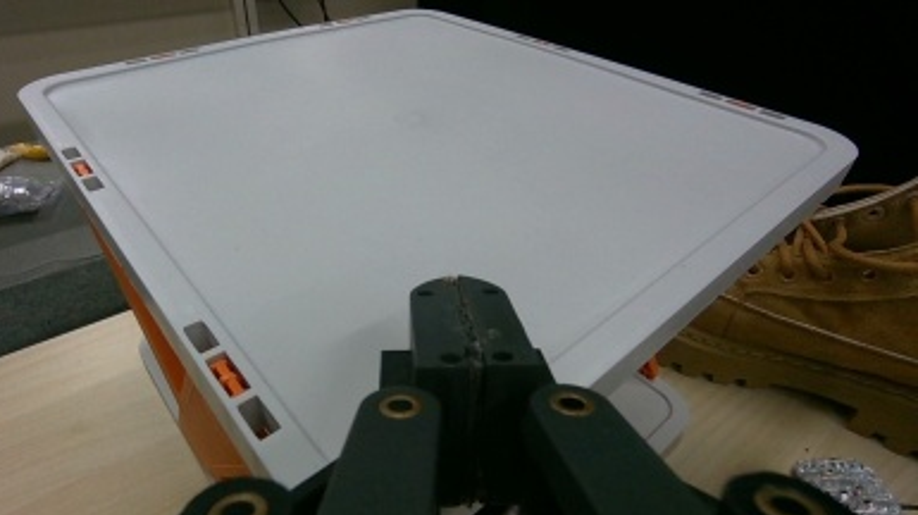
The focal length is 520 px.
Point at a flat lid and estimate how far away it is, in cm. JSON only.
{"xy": [420, 153], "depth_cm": 18.3}
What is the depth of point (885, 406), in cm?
28.1
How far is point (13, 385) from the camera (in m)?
0.31
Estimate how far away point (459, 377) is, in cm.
7.6
